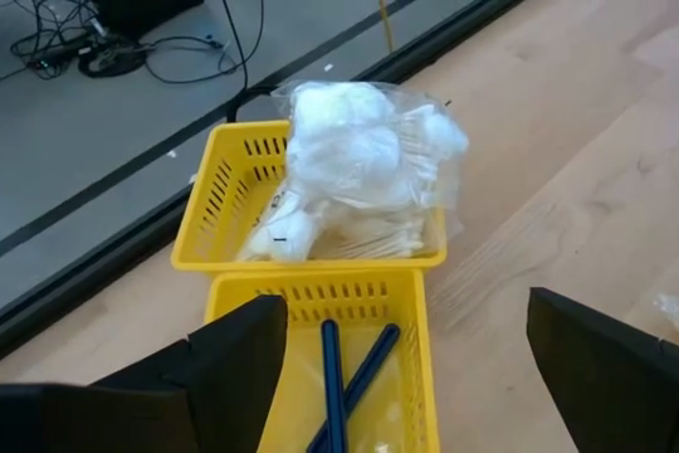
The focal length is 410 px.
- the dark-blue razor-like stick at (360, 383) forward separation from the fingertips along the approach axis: 9.4 centimetres
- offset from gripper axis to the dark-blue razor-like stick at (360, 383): left 1.5 centimetres and down 10.7 centimetres
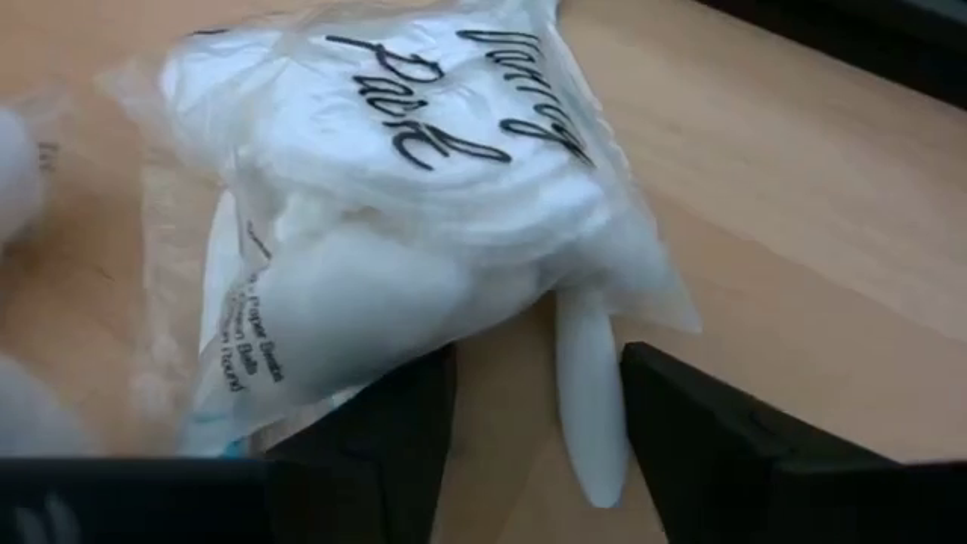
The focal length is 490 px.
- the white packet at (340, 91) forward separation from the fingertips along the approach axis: 1.5 centimetres
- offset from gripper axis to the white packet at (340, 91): left 4.1 centimetres and up 5.6 centimetres
